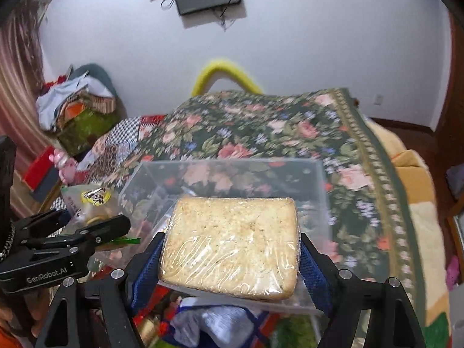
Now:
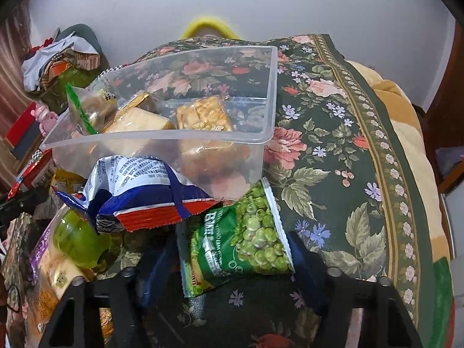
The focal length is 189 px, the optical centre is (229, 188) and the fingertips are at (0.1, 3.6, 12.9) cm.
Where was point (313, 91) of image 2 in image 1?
[344, 184]
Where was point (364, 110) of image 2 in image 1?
[388, 203]
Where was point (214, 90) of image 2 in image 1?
[256, 190]
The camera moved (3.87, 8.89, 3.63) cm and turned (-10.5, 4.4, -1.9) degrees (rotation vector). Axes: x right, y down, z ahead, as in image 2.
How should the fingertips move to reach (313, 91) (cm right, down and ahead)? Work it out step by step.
Match in image 1: (344, 184)
Lens distortion: too large to triangulate
Depth by eye ≈ 21.7 cm
Right of the camera ≈ 11.6 cm
Down from the camera ≈ -13.5 cm
From the fingertips = (right, down, depth) − fingertips = (11.6, -13.5, 21.7) − (0.1, 3.6, 12.9) = (11.5, -17.1, 8.8) cm
Is that point where the fingertips would close? no
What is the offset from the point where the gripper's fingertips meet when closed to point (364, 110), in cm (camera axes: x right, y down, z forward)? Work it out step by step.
Match in image 1: (388, 203)
Lens distortion: too large to triangulate
Depth by eye ≈ 17.7 cm
Right of the camera ≈ 17.0 cm
Down from the camera ≈ -9.8 cm
From the fingertips = (right, down, depth) − fingertips = (17.0, -9.8, 17.7) − (0.1, 3.6, 12.9) = (16.9, -13.4, 4.8) cm
Is that point where the fingertips would close? no
